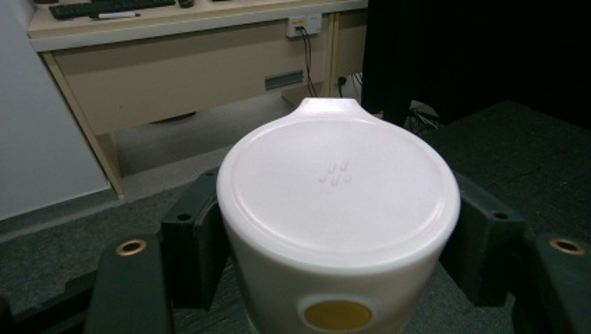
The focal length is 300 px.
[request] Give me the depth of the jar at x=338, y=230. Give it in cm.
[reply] Close to 6.7cm.
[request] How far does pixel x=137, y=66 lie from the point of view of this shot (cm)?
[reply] Looks like 128.2cm.
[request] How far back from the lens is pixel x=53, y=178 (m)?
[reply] 1.329m.
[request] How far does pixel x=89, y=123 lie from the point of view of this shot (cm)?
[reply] Around 133.0cm.
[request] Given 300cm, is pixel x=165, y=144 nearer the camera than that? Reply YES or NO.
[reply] YES.
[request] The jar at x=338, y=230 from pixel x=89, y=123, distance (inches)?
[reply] Close to 62.0in.
